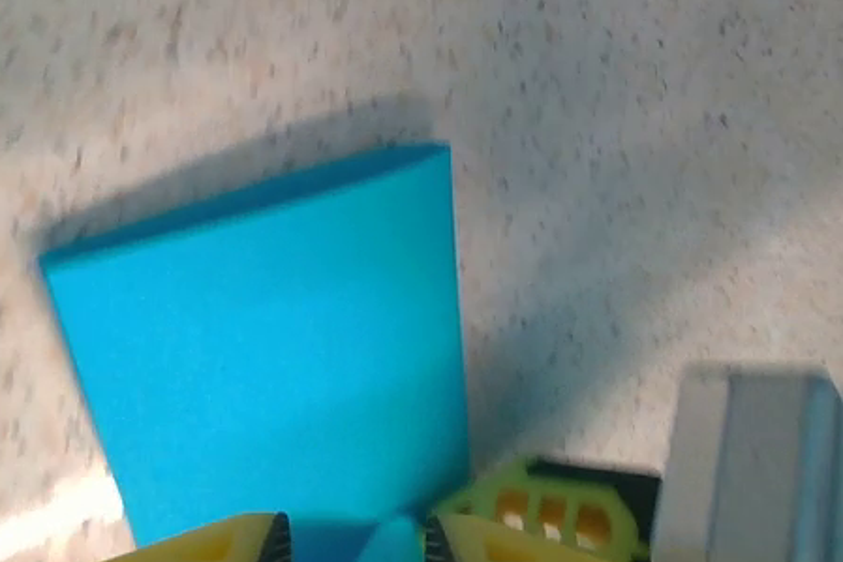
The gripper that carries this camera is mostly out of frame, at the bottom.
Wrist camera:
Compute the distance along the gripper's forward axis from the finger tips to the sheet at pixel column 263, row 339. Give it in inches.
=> 2.9 in
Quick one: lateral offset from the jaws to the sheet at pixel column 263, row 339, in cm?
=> left 2.1 cm
